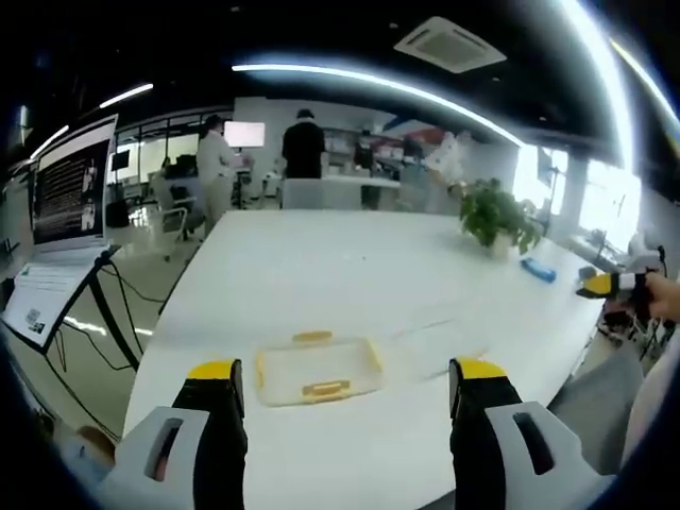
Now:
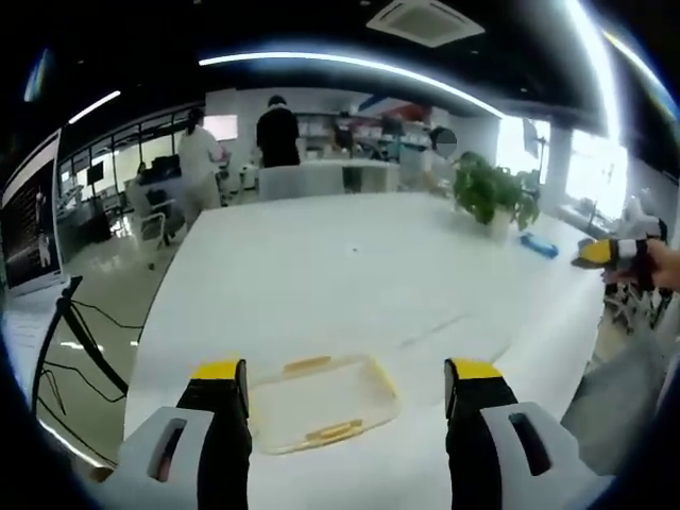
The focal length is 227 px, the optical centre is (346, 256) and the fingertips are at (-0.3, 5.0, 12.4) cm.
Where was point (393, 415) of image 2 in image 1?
[380, 387]
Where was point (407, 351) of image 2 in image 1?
[399, 339]
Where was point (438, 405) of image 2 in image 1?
[422, 384]
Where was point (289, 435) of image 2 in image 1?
[287, 392]
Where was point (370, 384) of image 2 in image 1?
[362, 360]
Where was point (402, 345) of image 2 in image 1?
[394, 334]
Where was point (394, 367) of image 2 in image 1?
[385, 349]
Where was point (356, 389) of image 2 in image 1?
[350, 363]
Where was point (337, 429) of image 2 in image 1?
[328, 386]
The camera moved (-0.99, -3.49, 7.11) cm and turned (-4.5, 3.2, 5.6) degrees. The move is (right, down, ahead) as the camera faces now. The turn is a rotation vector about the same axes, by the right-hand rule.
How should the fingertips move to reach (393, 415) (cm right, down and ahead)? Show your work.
In image 1: (380, 387)
Lens distortion: too large to triangulate
Depth by eye ~ 21.4 cm
Right of the camera ~ 5.5 cm
Down from the camera ~ 18.8 cm
From the fingertips = (right, down, depth) - fingertips = (5.5, 18.8, 21.4) - (-0.3, 5.0, 12.4) = (5.8, 13.8, 9.0) cm
Between the fingers? no
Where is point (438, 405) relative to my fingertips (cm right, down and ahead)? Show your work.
In image 1: (422, 384)
Lens distortion: too large to triangulate
Depth by eye ~ 22.1 cm
Right of the camera ~ 11.5 cm
Down from the camera ~ 18.6 cm
From the fingertips = (right, down, depth) - fingertips = (11.5, 18.6, 22.1) - (-0.3, 5.0, 12.4) = (11.8, 13.6, 9.7) cm
Between the fingers? no
